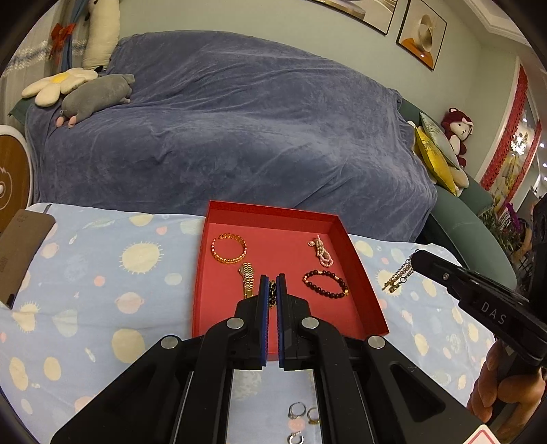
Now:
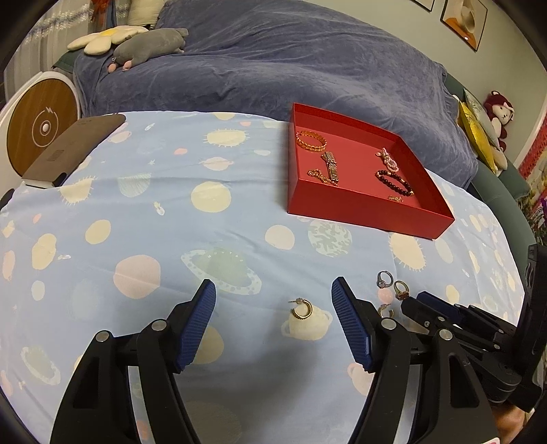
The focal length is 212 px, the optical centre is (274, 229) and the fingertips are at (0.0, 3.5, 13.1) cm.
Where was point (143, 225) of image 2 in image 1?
[82, 370]
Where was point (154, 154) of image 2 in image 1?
[78, 283]
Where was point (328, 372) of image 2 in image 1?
out of view
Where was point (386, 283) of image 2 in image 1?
[297, 414]
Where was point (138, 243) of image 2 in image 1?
[83, 387]
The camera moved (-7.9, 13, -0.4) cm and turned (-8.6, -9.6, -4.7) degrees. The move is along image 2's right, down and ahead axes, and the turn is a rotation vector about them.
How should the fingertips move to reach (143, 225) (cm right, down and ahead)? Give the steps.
Match in image 1: (82, 370)
Lens distortion: too large to triangulate
Depth ≈ 18.7 cm
Right of the camera ≈ -13.5 cm
Down from the camera ≈ -0.5 cm
From the fingertips = (right, down, depth) − fingertips = (-13.5, -0.5, 18.7) − (0.0, 3.5, 13.1) = (-13.5, -4.0, 5.6) cm
Between the fingers? no
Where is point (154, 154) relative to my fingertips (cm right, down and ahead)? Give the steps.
Match in image 1: (78, 283)
Lens distortion: too large to triangulate
Depth ≈ 25.3 cm
Right of the camera ≈ -17.1 cm
Down from the camera ≈ -10.7 cm
From the fingertips = (right, down, depth) − fingertips = (-17.1, -10.7, 25.3) − (0.0, 3.5, 13.1) = (-17.1, -14.2, 12.2) cm
Between the fingers? no
